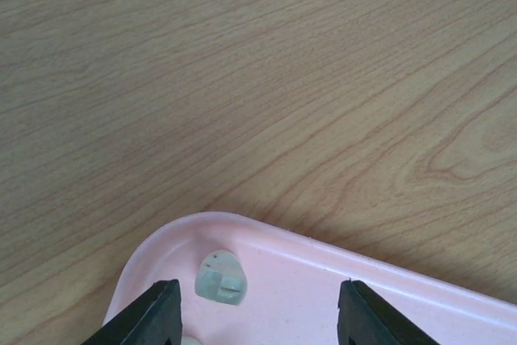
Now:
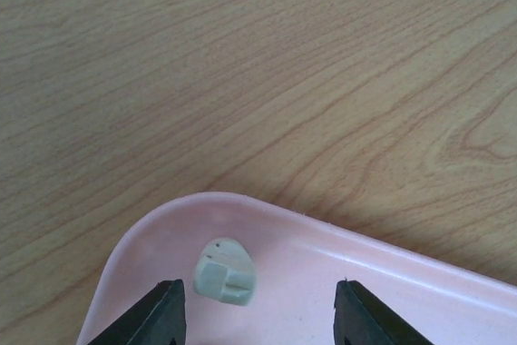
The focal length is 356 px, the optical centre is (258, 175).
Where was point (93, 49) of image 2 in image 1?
[110, 91]
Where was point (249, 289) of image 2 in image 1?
[241, 291]
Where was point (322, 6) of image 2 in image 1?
[304, 51]
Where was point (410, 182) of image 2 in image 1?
[382, 201]
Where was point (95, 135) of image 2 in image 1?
[111, 164]
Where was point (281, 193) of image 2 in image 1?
[269, 212]
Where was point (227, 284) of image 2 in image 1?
[222, 288]
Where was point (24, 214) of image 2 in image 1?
[51, 232]
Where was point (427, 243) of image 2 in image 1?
[398, 254]
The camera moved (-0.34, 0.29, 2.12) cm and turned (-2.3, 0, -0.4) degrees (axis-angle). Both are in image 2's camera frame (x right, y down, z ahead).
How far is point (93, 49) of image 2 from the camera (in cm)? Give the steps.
Same point in image 1: (110, 91)
Lens distortion: small
Corrected for the turn = (110, 91) rotated by (2.3, 0, 0.4) degrees = (109, 75)
Parallax in y = 75 − 49 = 26 px
Pixels from centre = 75 − 175 = -100 px
Depth = (focal length × move down − pixels from centre × move ahead) ÷ parallax = (356 × 0.29 − (-100) × 2.12) ÷ 26 = (103.24 − (-212)) ÷ 26 = 315.24 ÷ 26 = 12.1 cm
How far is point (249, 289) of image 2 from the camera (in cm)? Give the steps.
Same point in image 1: (241, 291)
Lens distortion: small
Corrected for the turn = (241, 291) rotated by (2.3, 0, 0.4) degrees = (240, 275)
Parallax in y = 275 − 289 = -14 px
Pixels from centre = 275 − 175 = 100 px
Depth = (focal length × move down − pixels from centre × move ahead) ÷ parallax = (356 × 0.29 − 100 × 2.12) ÷ (-14) = (103.24 − 212) ÷ (-14) = -108.76 ÷ (-14) = 7.8 cm
